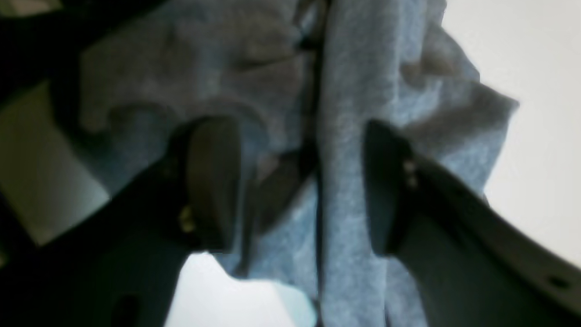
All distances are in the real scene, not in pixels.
pixel column 531, row 148 to pixel column 494, row 46 straight line	9.9 cm
distance from pixel column 527, row 74 to pixel column 513, row 33	3.7 cm
pixel column 235, row 324/pixel column 527, row 74 farther from lens	pixel column 527, row 74
lens-to-pixel column 513, row 33 distance	24.3 cm
pixel column 549, row 74 range from camera	26.2 cm
camera proximity pixel column 312, row 326 vs pixel column 531, row 148	pixel column 312, row 326
pixel column 235, row 324 to pixel column 312, row 326 dist	5.7 cm
